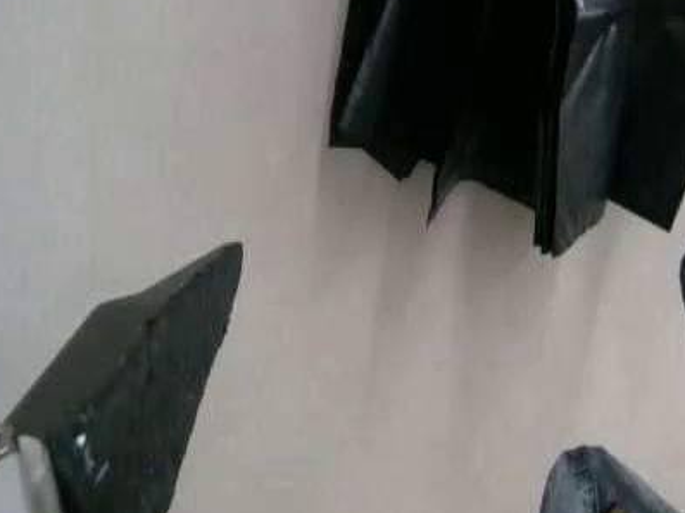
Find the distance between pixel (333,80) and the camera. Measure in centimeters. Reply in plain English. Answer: The camera is 38.2 centimetres from pixel (333,80).
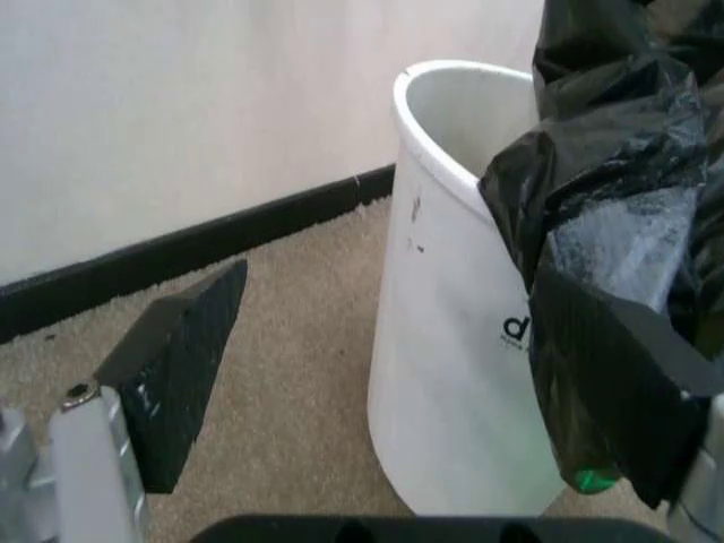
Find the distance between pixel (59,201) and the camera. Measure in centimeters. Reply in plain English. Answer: The camera is 38.1 centimetres from pixel (59,201).
